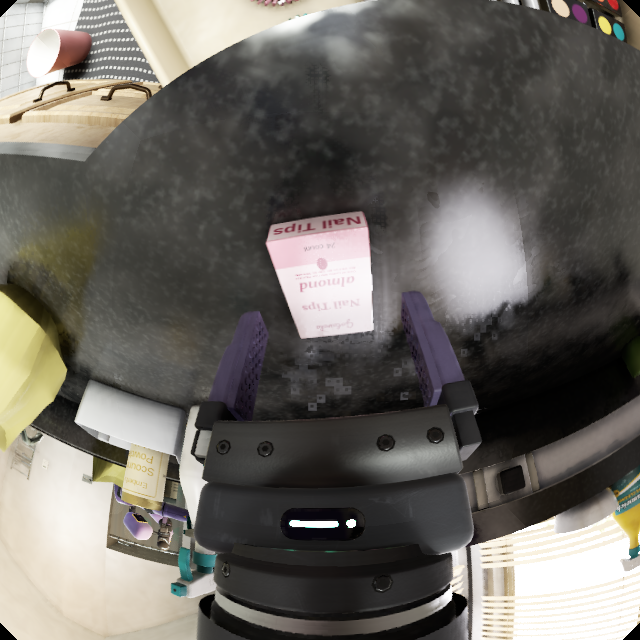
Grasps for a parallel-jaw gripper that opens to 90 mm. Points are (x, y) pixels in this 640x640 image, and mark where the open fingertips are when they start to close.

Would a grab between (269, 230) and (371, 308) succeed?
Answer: No

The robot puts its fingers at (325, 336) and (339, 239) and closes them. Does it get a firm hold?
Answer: No

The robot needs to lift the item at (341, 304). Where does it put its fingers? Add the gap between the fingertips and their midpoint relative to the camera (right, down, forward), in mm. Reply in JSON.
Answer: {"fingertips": [[270, 285], [386, 270]], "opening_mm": 72, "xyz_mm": [4, -26, 158]}

